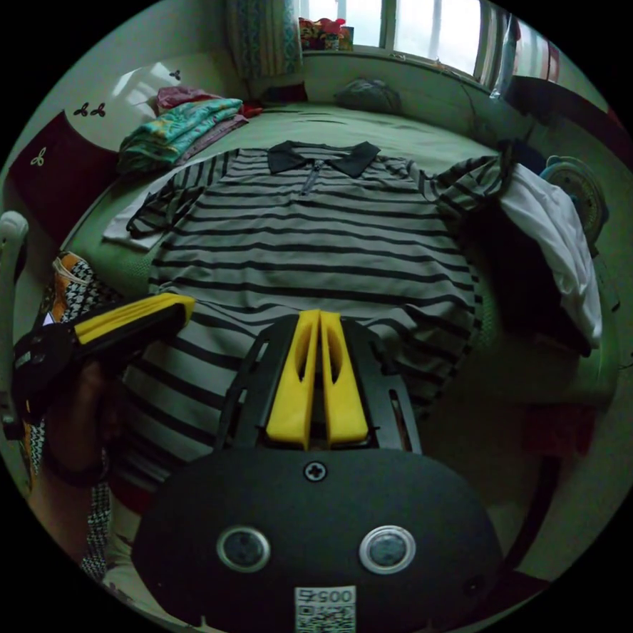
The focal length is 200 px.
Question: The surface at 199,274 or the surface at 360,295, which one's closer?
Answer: surface at 360,295

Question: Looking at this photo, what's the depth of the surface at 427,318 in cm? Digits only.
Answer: 18.6

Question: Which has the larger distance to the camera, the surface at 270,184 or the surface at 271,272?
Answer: surface at 270,184

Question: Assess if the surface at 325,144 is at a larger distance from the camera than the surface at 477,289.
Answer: yes

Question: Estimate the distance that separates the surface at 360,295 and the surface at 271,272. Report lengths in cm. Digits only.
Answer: 11.0

